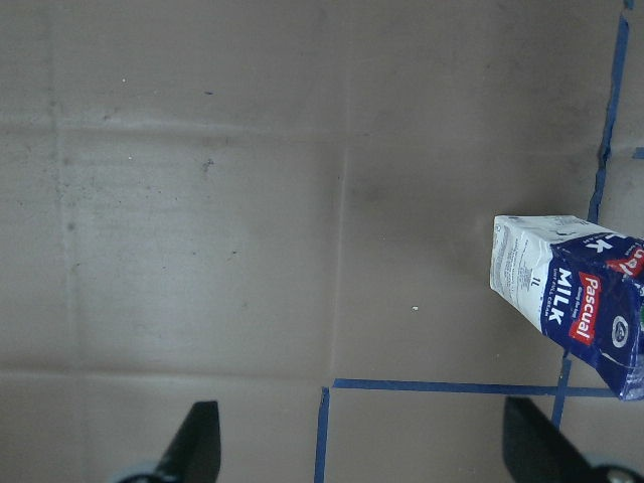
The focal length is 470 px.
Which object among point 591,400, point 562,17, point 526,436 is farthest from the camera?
point 591,400

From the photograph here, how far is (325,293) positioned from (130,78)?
9.93 inches

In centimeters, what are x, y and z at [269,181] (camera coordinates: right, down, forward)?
(-4.8, -5.5, 41.4)

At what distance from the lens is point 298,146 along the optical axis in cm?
40.8

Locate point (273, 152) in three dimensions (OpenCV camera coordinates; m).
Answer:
(-0.044, -0.079, 0.409)

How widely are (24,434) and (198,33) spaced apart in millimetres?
422

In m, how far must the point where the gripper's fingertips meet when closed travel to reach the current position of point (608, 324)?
0.188

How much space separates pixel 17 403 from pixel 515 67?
0.560 metres

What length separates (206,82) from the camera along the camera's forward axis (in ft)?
1.295

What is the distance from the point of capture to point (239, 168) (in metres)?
0.412

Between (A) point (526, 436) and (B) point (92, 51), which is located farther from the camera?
(B) point (92, 51)

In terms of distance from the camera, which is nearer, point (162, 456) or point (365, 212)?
point (365, 212)

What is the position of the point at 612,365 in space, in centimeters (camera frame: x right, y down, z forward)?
(16.5, 7.0, 26.5)

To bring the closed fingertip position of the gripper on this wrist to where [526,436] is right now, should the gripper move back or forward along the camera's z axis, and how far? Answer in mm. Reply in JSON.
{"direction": "back", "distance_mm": 33}

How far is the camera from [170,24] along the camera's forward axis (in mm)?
384

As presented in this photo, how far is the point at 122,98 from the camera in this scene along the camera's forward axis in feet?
1.301

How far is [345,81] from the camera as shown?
39.6 centimetres

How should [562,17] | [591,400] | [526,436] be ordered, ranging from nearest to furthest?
[526,436] < [562,17] < [591,400]

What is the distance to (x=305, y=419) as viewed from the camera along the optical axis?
1.533 feet

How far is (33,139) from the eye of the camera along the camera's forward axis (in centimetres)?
40.3

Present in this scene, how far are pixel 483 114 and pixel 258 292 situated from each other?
25.7 cm

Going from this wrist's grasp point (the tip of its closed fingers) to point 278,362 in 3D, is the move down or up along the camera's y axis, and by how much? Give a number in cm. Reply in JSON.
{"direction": "down", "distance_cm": 5.8}

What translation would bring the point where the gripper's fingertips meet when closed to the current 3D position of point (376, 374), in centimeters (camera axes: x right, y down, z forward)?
(4.0, 7.1, 29.8)

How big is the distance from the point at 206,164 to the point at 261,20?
0.420 ft

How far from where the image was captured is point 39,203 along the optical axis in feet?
1.361

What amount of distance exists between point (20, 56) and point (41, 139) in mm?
68

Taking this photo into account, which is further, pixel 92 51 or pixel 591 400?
pixel 591 400
